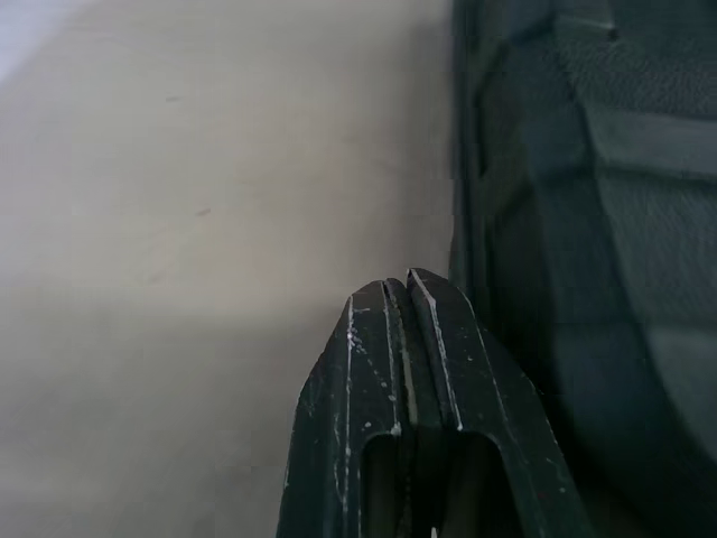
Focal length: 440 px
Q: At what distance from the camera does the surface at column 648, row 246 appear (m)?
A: 0.067
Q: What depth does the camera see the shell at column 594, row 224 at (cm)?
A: 7.1
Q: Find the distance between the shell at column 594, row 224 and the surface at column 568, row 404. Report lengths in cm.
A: 2.9
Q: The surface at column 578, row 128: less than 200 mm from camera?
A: Yes.
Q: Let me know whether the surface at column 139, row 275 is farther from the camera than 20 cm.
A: No.
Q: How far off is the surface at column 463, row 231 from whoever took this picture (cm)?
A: 11.3
